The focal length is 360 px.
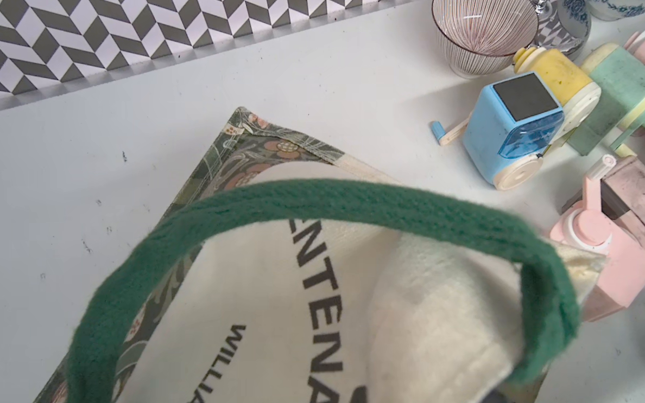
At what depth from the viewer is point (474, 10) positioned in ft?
1.561

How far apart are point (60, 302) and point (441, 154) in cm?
40.1

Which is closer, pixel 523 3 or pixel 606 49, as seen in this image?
pixel 606 49

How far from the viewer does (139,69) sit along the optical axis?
0.488m

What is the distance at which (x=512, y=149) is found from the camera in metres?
0.334

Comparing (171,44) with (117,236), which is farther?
(171,44)

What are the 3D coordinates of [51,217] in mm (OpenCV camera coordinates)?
(-267, 17, 377)

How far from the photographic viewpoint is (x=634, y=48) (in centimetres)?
37.8

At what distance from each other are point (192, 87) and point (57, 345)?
29.6cm

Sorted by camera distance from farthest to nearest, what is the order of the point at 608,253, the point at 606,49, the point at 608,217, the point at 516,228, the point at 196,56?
the point at 196,56 → the point at 606,49 → the point at 608,217 → the point at 608,253 → the point at 516,228

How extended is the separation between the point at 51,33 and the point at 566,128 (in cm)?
54.7

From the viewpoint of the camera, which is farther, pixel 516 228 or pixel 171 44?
pixel 171 44

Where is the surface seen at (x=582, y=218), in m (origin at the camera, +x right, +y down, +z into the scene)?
(0.219, 0.014, 0.293)

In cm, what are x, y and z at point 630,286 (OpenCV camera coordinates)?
(25.0, 6.4, 27.5)

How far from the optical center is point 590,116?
0.368m

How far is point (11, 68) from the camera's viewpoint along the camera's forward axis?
17.40 inches

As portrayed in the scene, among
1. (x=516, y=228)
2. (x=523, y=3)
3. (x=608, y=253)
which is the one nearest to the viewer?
(x=516, y=228)

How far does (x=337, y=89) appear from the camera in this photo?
1.531 feet

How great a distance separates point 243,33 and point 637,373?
1.850ft

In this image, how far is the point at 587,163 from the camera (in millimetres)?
401

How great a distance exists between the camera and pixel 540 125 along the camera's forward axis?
324 millimetres

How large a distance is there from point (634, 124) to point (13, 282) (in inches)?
24.00

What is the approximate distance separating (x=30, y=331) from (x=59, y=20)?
0.306 metres
